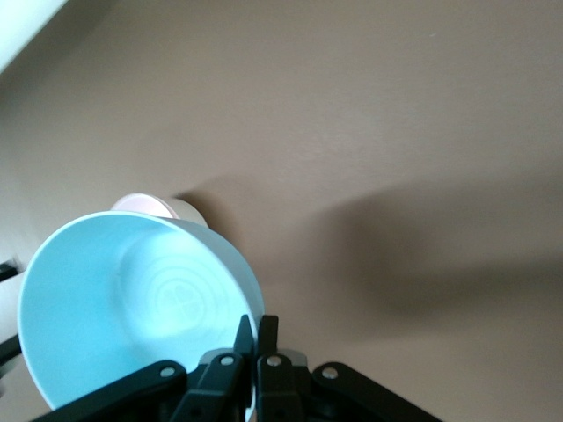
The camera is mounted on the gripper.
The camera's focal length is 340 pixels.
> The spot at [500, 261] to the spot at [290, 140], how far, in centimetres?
19.3 cm.
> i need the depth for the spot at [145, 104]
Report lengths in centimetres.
38.7 cm.
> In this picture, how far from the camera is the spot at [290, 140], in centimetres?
31.0 cm.
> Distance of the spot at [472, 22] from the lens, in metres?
0.233 m.
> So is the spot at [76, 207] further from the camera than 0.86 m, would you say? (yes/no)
No.
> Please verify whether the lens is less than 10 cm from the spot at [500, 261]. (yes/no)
No.
